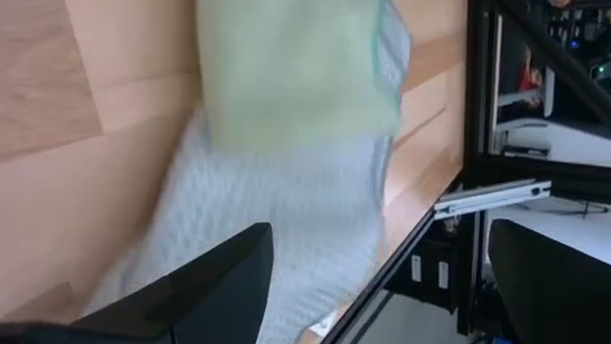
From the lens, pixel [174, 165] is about 17 cm away.
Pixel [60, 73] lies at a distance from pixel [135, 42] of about 3 cm.
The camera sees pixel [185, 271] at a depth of 8 cm.
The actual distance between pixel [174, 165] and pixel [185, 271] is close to 10 cm.
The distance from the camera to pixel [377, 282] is 36 cm.
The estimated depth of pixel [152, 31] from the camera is 16 cm.
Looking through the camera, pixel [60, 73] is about 13 cm away.
